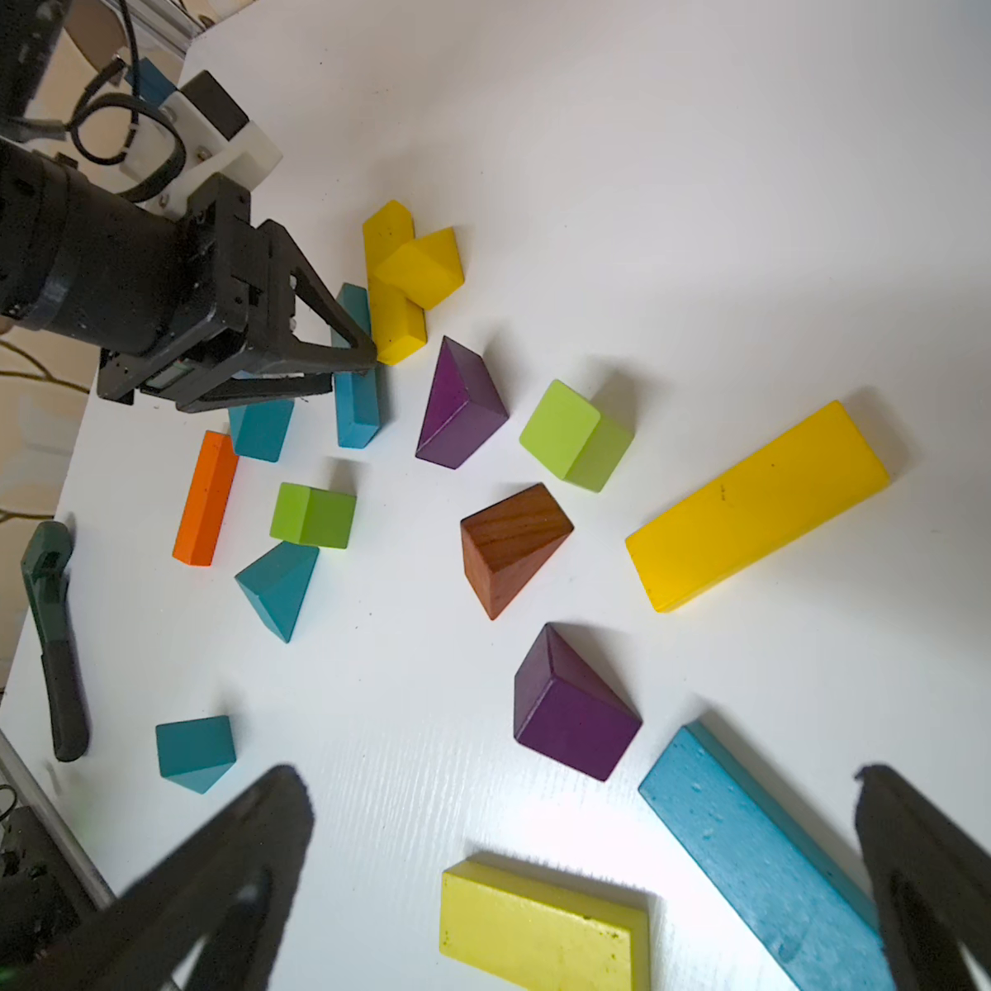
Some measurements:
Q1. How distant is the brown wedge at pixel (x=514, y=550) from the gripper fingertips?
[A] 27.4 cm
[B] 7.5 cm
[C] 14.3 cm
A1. C

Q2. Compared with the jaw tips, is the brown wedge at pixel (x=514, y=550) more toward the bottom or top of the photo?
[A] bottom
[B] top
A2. B

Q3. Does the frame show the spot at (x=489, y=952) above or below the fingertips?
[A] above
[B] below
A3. B

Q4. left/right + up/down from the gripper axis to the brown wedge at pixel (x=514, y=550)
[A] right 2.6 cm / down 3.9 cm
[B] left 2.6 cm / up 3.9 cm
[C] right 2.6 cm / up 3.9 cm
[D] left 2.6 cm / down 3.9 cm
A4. D

